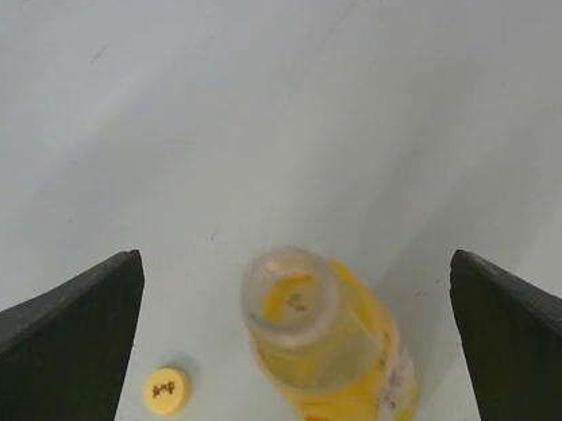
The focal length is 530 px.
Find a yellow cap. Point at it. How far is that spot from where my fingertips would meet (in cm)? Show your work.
Where the fingertips would meet: pixel (294, 264), depth ≈ 14.9 cm
Yellow cap: pixel (165, 389), depth ≈ 34.7 cm
Forward = object depth - fingertip depth = 34.7 - 14.9 = 19.8 cm
Right of the fingertips ≈ -8.7 cm
Down from the fingertips ≈ 10.5 cm
Straight-line distance = √(forward² + right² + down²) = √(19.8² + (-8.7)² + 10.5²) = 24.0 cm
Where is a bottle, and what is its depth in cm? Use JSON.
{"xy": [330, 352], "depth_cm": 17.4}
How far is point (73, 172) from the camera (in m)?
0.452
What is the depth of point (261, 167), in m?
0.420
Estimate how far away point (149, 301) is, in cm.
38.7
